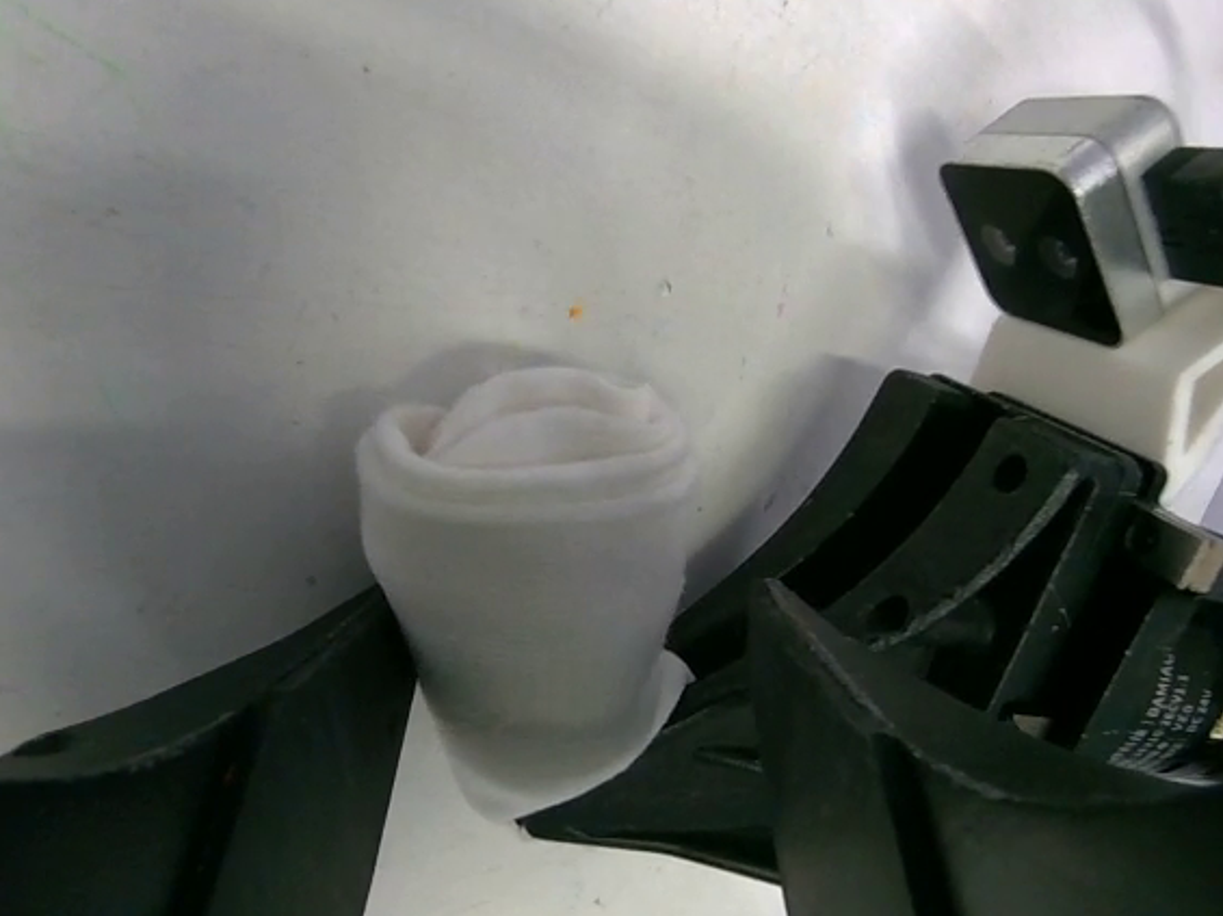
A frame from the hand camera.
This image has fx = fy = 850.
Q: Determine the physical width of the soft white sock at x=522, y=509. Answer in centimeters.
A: approximately 4.6cm
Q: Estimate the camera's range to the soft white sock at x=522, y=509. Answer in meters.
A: approximately 0.121m
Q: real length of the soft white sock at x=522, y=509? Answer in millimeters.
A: approximately 73mm
